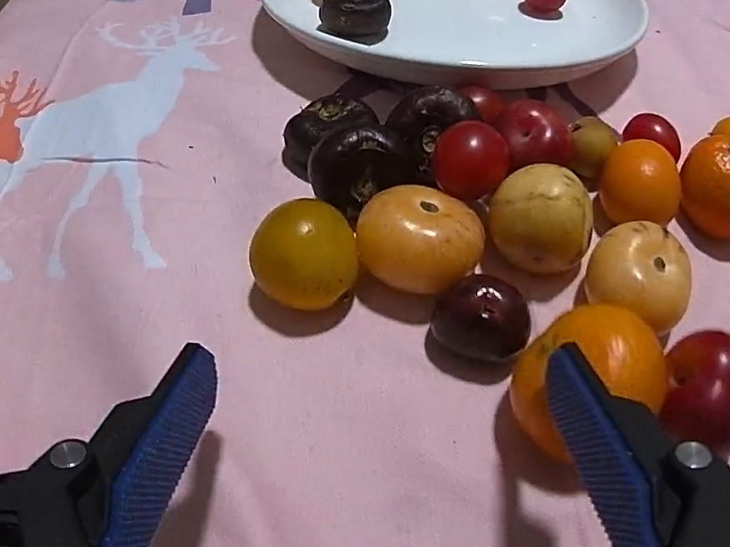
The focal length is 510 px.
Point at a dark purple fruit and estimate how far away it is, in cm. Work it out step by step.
Position in the image: (481, 318)
Edges: (473, 358), (493, 276)
Apparent size = sqrt((493 - 473)**2 + (358 - 276)**2) = 84 px
Physical size ~ 2.6 cm
Depth = focal length * physical size / apparent size = 510 * 2.6 / 84 = 15.8 cm
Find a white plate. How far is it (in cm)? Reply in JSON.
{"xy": [459, 29], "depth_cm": 30.4}
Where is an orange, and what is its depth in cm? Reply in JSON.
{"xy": [727, 191], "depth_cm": 17.7}
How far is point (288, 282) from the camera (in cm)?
16.2
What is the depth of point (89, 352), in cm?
16.2
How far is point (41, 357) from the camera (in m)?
0.16
